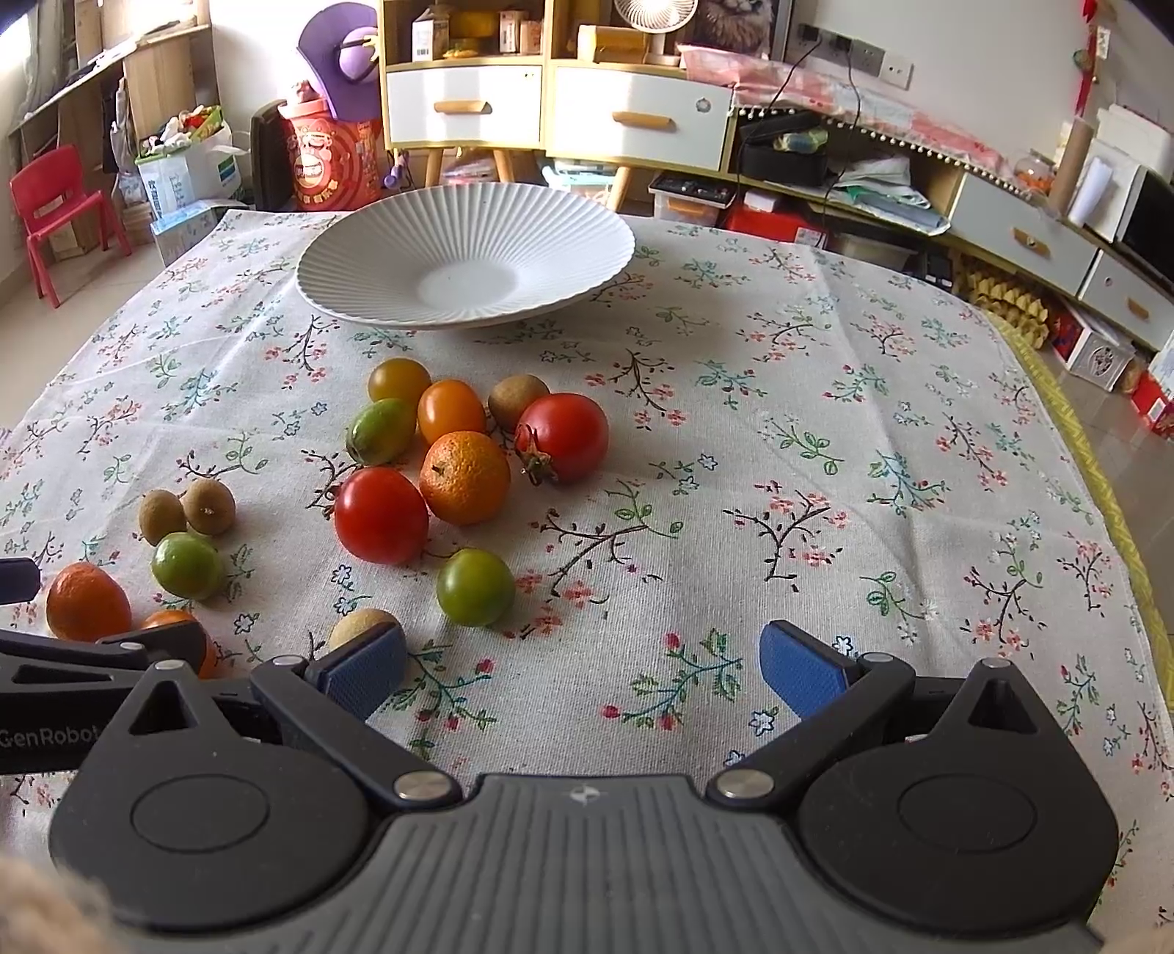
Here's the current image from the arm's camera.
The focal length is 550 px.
[request] Quick one: in the image, is the green round tomato at <475, 584> right of the flowered cloth at <837, 455> or left of it?
[reply] left
[request] So in this shot, is the flowered cloth at <837, 455> right or left of the small green fruit at <381, 432>?
[reply] right
[request] Up or down in the image: which way must the wide white ribbed plate at <483, 253> move to reach the flowered cloth at <837, 455>?
[reply] down
[request] Taking the wide white ribbed plate at <483, 253> as the fixed target, in which direction, right or left, must the flowered cloth at <837, 455> travel within the frame?
[reply] left
[request] Which way in the image, up or down, should the robot move the wide white ribbed plate at <483, 253> to put it at the green round tomato at <475, 584>?
[reply] down
